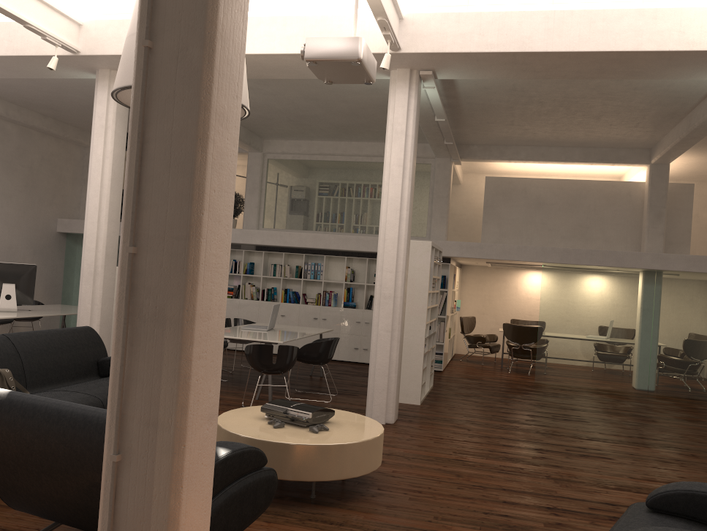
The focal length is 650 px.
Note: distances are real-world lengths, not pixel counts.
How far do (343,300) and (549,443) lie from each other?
7.47 metres

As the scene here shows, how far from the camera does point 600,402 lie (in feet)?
40.1

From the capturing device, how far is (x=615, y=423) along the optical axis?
10.3 m

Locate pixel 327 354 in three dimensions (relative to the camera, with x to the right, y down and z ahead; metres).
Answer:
(-0.42, 1.43, 10.42)

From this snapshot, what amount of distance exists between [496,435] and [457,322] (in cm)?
993

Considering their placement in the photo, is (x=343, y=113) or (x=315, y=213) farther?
(x=315, y=213)

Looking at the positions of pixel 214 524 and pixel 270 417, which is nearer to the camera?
pixel 214 524

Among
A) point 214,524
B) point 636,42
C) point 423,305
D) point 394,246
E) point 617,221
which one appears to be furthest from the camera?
point 617,221

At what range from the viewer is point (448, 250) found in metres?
14.4

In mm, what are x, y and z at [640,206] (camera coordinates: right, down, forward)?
(6586, -1352, 14913)

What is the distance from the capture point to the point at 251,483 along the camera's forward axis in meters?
4.46

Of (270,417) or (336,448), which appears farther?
(270,417)

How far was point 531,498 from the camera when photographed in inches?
247

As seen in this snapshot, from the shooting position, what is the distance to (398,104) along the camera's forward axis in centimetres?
915

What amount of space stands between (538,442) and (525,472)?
5.03ft

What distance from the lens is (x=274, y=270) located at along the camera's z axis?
15.8 metres

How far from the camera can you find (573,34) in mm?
7994

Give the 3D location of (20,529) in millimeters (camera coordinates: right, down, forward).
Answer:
(-2432, 1928, 4715)

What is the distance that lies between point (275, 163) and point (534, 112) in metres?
6.95

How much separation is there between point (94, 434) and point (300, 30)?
6.63 meters

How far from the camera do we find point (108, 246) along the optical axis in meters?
10.3

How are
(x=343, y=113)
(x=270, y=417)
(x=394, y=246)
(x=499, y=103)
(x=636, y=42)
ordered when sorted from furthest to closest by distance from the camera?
(x=343, y=113) → (x=499, y=103) → (x=394, y=246) → (x=636, y=42) → (x=270, y=417)

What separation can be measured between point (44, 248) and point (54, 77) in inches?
262
